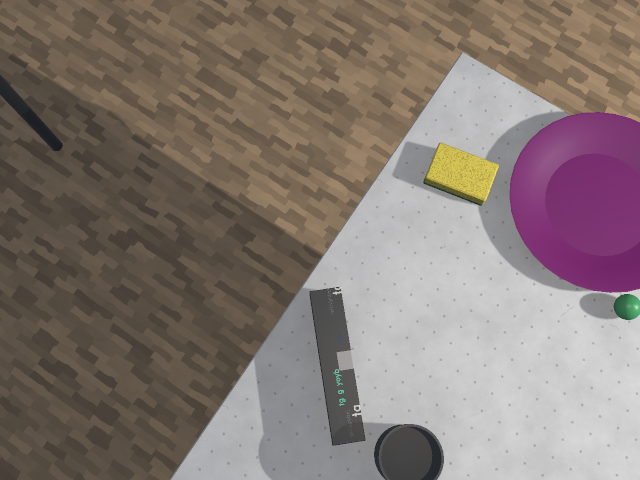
> Could you estimate how far the box located at [336, 366] is from the camera in metres? Digits only.
0.941
> hey which is further back, the ball located at [627, 307] or pixel [301, 269]
pixel [301, 269]
> So how far away from us is pixel [545, 328] in this picture in metres? Digits only.
1.000
> Camera distance of the sponge located at [461, 174] in metres? Digits only.
1.028
> how far apart the box located at [336, 366] and the sponge located at [461, 174]
Answer in metres. Digits only.
0.324
> Depth of pixel [480, 301] from the viewer in metres? Digits only.
1.010
